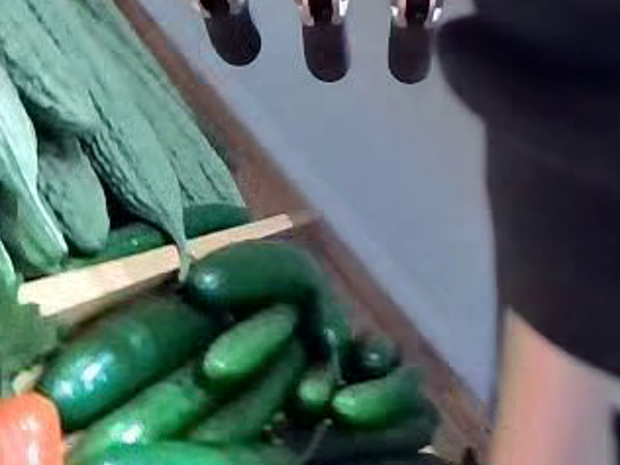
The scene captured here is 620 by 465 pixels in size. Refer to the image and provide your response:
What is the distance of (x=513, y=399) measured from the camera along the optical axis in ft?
0.266

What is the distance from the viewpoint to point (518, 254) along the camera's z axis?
70mm

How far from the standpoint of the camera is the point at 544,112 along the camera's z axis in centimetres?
5.6

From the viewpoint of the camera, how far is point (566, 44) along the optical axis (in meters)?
0.052

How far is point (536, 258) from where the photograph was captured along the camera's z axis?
2.66 inches

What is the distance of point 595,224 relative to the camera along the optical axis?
6.0 centimetres

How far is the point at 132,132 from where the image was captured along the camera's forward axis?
0.398m

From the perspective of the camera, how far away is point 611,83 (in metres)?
0.051

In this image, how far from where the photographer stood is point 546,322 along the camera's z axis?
0.072 m
